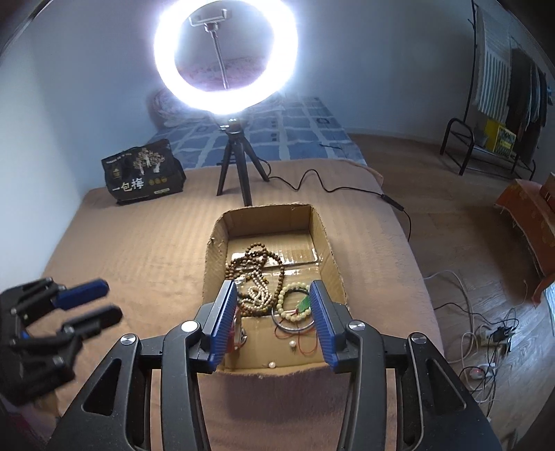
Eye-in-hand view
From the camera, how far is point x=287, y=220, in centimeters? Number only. 38.6
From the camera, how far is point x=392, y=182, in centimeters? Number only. 105.8
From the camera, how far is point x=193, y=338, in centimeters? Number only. 7.0
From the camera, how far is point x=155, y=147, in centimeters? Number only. 45.1
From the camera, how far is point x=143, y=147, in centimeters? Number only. 44.0
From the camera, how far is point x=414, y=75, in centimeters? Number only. 107.1
